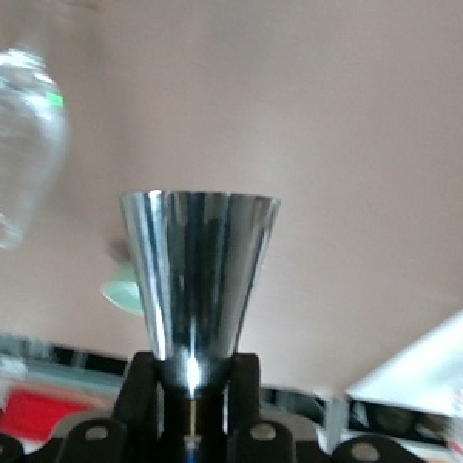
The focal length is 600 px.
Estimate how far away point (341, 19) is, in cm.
40.5
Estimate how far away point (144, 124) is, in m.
0.554
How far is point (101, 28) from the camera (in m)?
0.451
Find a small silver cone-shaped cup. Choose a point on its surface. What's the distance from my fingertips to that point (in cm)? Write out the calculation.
Where the fingertips would meet: at (194, 411), depth ≈ 16.4 cm
Small silver cone-shaped cup: at (198, 241), depth ≈ 13.9 cm
Forward = object depth − fingertip depth = 13.9 − 16.4 = -2.5 cm
Right of the fingertips ≈ 0.3 cm
Down from the fingertips ≈ -4.9 cm
Distance = √(forward² + right² + down²) = √((-2.5)² + 0.3² + (-4.9)²) = 5.5 cm
